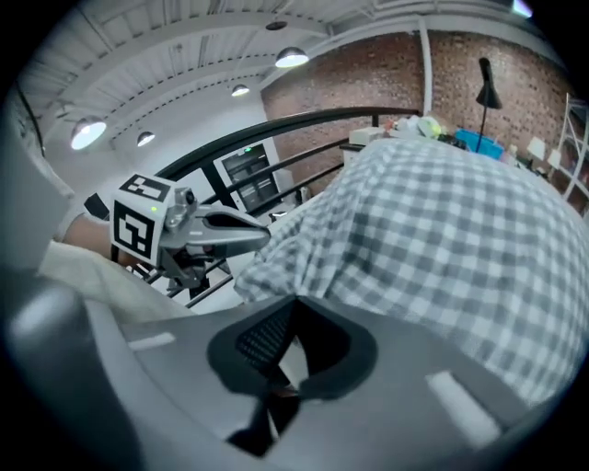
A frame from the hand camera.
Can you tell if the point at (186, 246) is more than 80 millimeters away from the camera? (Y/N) Y
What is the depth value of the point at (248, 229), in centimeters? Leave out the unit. 17
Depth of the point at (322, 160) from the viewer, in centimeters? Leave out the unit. 402
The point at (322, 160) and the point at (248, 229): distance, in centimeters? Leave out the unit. 449
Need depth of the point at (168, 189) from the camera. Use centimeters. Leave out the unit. 13
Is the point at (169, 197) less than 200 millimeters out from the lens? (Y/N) Y
